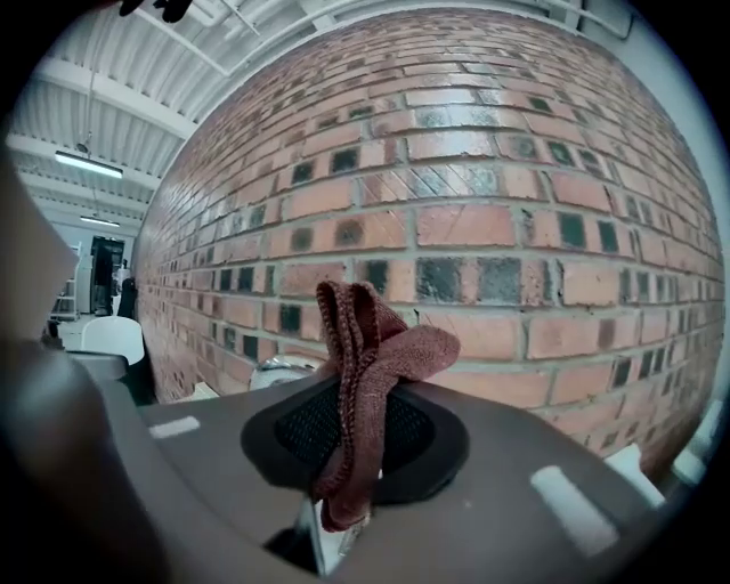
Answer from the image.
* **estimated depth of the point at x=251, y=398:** 0.063 metres
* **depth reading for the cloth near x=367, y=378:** 0.085 metres
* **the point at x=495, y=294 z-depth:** 0.157 metres
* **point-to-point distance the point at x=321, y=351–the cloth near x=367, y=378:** 0.155 metres
